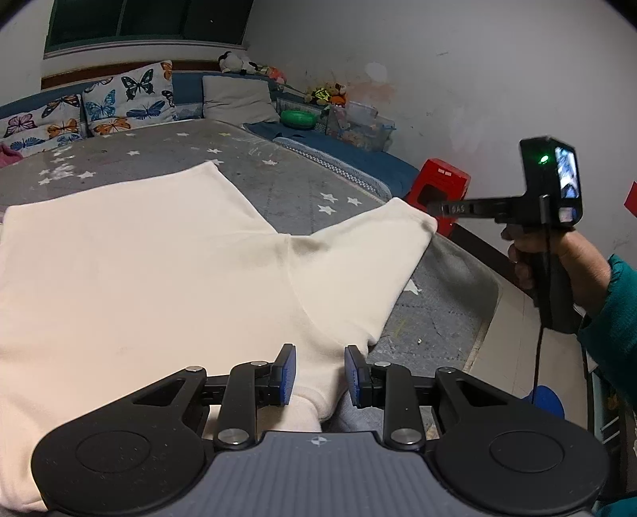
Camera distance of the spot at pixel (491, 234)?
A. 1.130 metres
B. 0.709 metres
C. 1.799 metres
C.
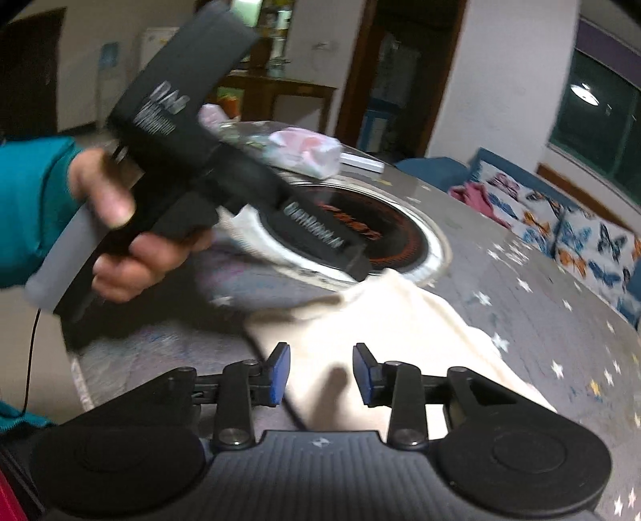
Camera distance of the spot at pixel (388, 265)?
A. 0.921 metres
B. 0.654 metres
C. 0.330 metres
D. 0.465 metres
C.
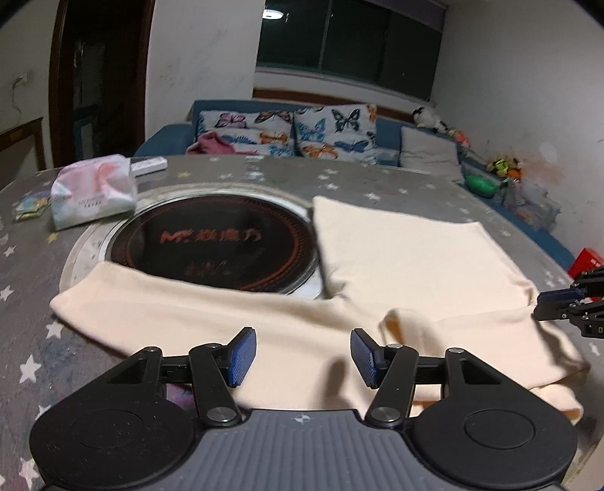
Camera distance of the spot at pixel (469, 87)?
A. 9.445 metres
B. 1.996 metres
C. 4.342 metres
B.
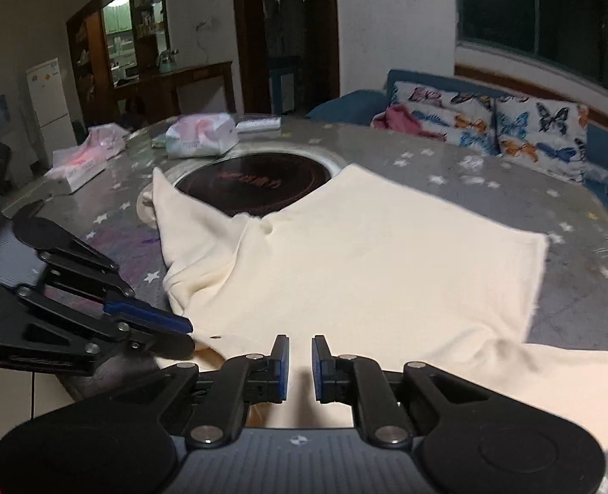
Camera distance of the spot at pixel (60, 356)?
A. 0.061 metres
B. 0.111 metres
B.
